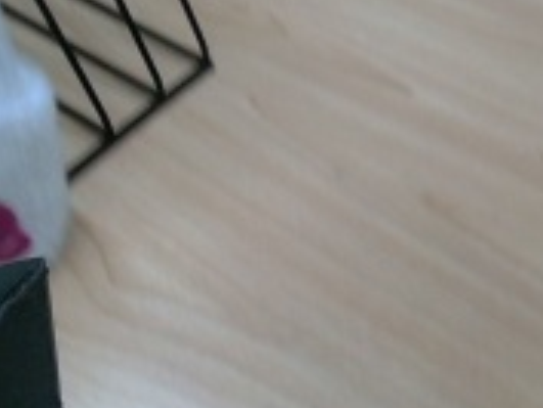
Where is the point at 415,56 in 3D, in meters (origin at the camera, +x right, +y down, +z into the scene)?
(0.070, -0.071, 0.329)

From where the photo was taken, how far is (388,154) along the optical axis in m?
0.288

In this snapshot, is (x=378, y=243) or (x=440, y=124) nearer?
(x=378, y=243)

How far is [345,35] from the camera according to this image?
337 mm

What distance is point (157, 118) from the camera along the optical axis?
0.973 ft

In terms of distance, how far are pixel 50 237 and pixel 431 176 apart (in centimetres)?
15.4

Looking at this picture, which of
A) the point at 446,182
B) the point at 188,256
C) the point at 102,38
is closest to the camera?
the point at 188,256

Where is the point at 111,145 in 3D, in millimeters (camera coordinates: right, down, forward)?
(-67, -24, 283)

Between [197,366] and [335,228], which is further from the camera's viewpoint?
[335,228]

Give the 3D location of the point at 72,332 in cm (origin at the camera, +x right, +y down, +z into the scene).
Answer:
(-7.0, 4.5, 23.3)

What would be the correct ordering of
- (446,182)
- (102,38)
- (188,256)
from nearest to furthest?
(188,256) → (446,182) → (102,38)

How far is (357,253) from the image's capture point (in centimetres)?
25.7

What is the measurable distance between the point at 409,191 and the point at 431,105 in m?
0.054

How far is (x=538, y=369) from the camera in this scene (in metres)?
0.229

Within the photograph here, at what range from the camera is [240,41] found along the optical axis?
0.332 meters

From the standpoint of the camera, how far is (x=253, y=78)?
0.315 meters

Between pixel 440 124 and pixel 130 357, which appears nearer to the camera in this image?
pixel 130 357

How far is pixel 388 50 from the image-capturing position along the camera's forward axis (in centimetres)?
33.2

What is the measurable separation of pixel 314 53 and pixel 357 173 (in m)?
0.077

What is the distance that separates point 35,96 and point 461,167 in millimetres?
173

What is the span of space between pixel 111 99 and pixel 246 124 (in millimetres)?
62

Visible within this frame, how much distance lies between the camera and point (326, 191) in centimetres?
27.4

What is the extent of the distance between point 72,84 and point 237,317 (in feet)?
0.460
